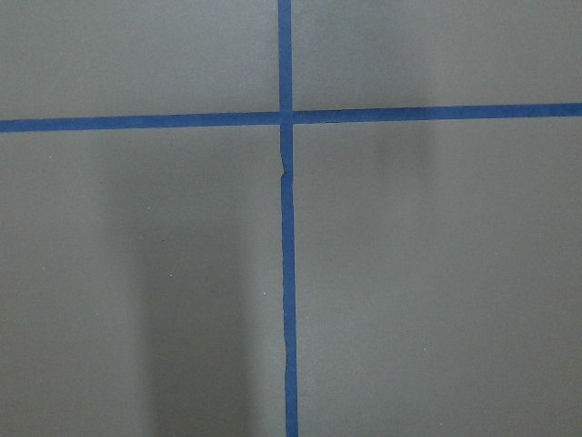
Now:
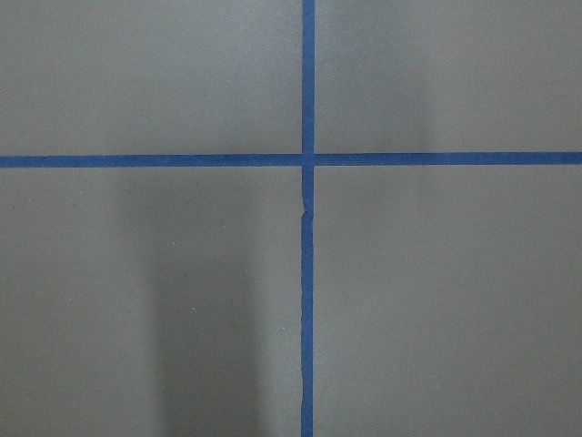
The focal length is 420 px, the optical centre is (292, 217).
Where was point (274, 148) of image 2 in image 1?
[250, 106]
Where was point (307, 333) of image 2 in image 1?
[290, 300]
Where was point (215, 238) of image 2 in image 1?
[192, 202]
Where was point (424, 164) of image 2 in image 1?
[408, 119]
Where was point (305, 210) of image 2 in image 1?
[284, 171]
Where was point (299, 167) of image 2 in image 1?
[277, 126]
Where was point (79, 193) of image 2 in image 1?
[49, 158]
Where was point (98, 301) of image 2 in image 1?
[72, 271]
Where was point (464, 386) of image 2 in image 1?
[453, 351]
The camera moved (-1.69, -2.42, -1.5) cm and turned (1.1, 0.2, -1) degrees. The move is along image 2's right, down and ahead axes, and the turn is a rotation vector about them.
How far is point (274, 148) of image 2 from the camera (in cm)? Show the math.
In image 1: (250, 106)
Lens distortion: small
With the camera's turn undone = (250, 106) rotated by (-1.1, -0.2, 1) degrees = (251, 114)
Parallax in y = 114 - 148 = -34 px
Pixels from centre = 114 - 217 = -103 px
Depth = (focal length * move down - pixels from centre * move ahead) / parallax = (420 * (-2.42) - (-103) * (-1.5)) / (-34) = (-1016.4 - 154.5) / (-34) = -1170.9 / (-34) = 34.4 cm
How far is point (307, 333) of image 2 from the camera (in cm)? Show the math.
In image 1: (290, 300)
Lens distortion: small
With the camera's turn undone = (290, 300) rotated by (-1.1, -0.2, 1) degrees = (287, 308)
Parallax in y = 308 - 333 = -25 px
Pixels from centre = 308 - 217 = 91 px
Depth = (focal length * move down - pixels from centre * move ahead) / parallax = (420 * (-2.42) - 91 * (-1.5)) / (-25) = (-1016.4 - (-136.5)) / (-25) = -879.9 / (-25) = 35.2 cm
